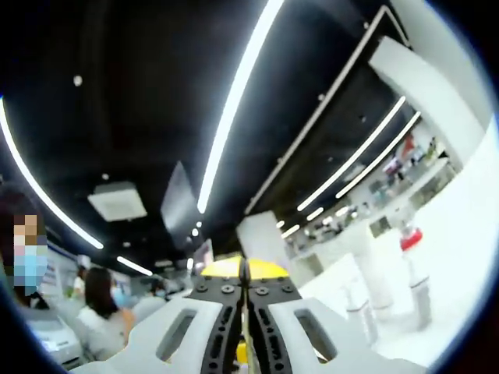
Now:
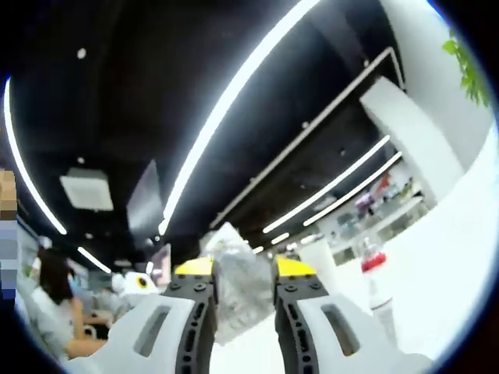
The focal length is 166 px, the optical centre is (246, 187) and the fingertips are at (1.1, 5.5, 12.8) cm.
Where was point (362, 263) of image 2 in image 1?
[401, 241]
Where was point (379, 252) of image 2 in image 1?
[415, 229]
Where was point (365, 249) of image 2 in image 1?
[404, 228]
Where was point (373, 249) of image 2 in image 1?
[410, 227]
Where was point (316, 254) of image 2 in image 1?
[349, 232]
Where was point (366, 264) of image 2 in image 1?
[405, 242]
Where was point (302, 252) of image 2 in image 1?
[338, 226]
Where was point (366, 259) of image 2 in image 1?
[404, 236]
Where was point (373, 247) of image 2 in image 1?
[410, 225]
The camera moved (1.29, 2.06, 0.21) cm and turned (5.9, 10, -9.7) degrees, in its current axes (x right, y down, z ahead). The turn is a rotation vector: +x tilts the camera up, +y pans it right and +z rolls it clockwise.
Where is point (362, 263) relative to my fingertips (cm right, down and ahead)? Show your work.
In image 1: (401, 241)
Lens distortion: too large to triangulate
Estimated depth ≈ 15.4 cm
Right of the camera ≈ 14.6 cm
Down from the camera ≈ 9.7 cm
Offset = (right, down, depth) - fingertips = (14.6, 9.7, 15.4) - (1.1, 5.5, 12.8) = (13.5, 4.2, 2.6) cm
Would the fingertips close on that exact spot? no
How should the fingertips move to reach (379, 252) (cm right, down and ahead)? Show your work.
In image 1: (415, 229)
Lens distortion: too large to triangulate
Estimated depth ≈ 14.2 cm
Right of the camera ≈ 16.2 cm
Down from the camera ≈ 8.0 cm
Offset = (right, down, depth) - fingertips = (16.2, 8.0, 14.2) - (1.1, 5.5, 12.8) = (15.1, 2.5, 1.4) cm
Would the fingertips close on that exact spot? no
